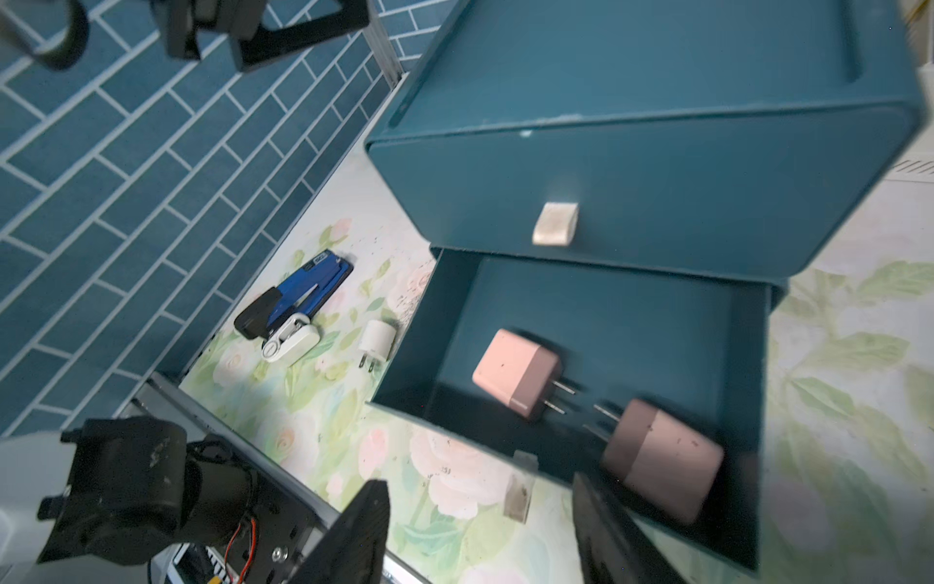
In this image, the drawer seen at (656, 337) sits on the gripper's right.
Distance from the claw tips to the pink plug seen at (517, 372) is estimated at 5 inches.
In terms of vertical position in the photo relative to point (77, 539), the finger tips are further up.
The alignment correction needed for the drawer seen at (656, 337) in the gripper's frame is 5 inches to the right and 1 inch down.
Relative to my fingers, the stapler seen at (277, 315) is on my left.
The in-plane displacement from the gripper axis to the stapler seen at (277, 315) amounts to 10 inches to the left and 5 inches down.
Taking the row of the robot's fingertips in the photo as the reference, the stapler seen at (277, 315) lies above it.
